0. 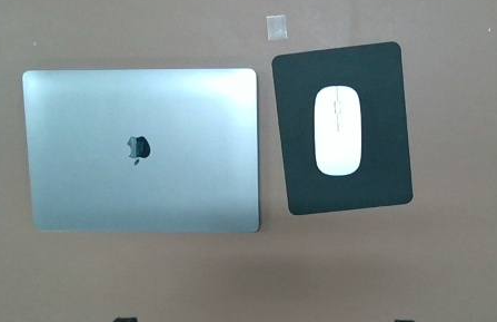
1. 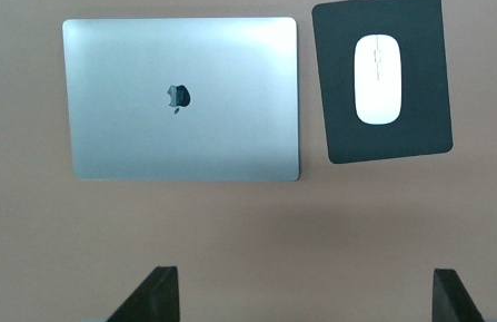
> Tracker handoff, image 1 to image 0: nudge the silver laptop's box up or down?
down
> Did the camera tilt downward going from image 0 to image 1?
yes
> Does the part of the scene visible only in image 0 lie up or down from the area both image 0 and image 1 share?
up
